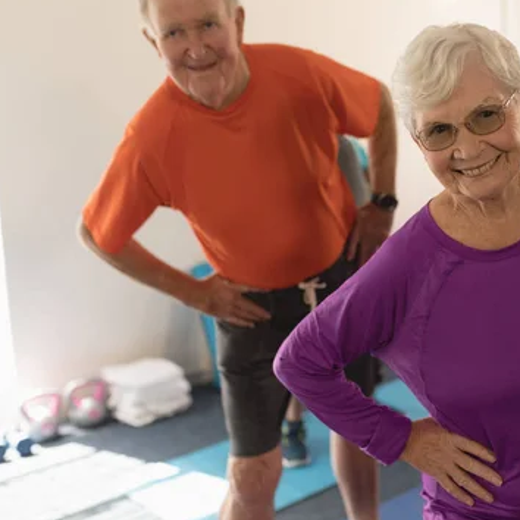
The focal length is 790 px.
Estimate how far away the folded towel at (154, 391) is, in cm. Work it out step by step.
Edges: (110, 395), (190, 388)
Actual size ≈ 36.6 cm
Size in pixels = √((190 − 110)² + (395 − 388)²) = 80 px
Depth = focal length × actual size ÷ size in pixels = 790 × 36.6 ÷ 80 = 361.4 cm
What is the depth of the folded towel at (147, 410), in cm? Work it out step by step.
Edges: (113, 407), (187, 408)
Actual size ≈ 33.2 cm
Size in pixels = √((187 − 113)² + (408 − 407)²) = 74 px
Depth = focal length × actual size ÷ size in pixels = 790 × 33.2 ÷ 74 = 354.4 cm
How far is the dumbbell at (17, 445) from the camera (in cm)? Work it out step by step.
Edges: (6, 431), (34, 453)
Actual size ≈ 14.5 cm
Size in pixels = √((34 − 6)² + (453 − 431)²) = 36 px
Depth = focal length × actual size ÷ size in pixels = 790 × 14.5 ÷ 36 = 318.2 cm
